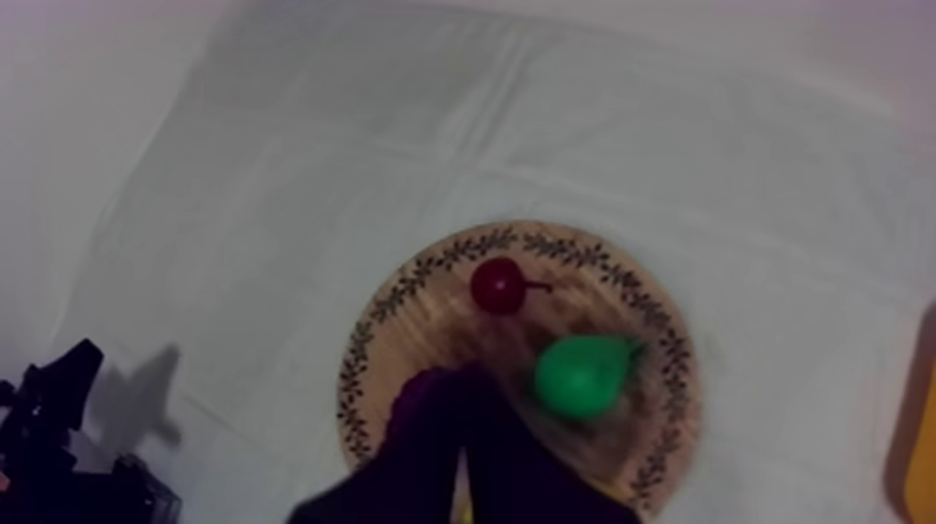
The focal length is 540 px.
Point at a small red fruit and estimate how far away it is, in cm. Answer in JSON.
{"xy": [499, 280], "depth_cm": 43.2}
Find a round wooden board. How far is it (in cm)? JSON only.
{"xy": [424, 328], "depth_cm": 47.5}
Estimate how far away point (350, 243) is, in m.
0.526
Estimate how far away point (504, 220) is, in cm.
48.5
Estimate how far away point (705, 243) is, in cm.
44.1
